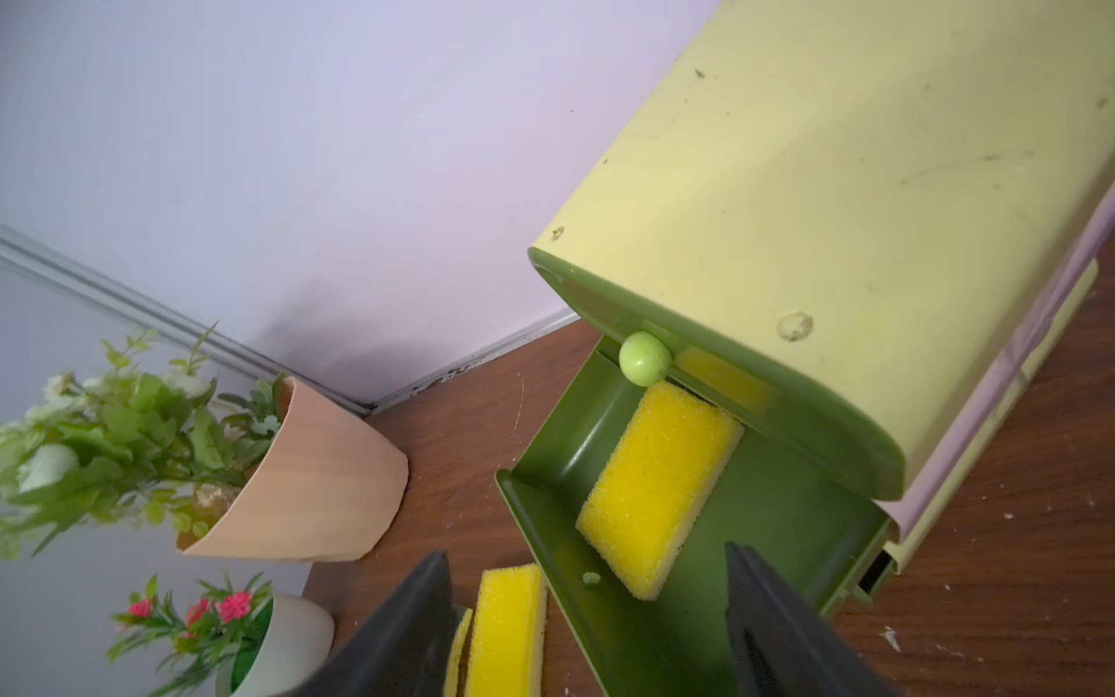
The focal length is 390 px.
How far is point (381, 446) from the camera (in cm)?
55.8
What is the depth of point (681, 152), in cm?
17.8
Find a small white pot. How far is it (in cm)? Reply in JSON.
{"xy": [296, 645], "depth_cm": 45.3}
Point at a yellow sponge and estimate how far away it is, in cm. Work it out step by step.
Location: (668, 460)
Endpoints: (606, 465), (698, 513)
Apparent size = √((698 - 606)² + (513 - 465)²) = 104 px
True size ≈ 7.1 cm
Distance from the camera = focal length · true size / apparent size = 390 · 7.1 / 104 = 26.6 cm
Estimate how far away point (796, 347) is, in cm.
10.8
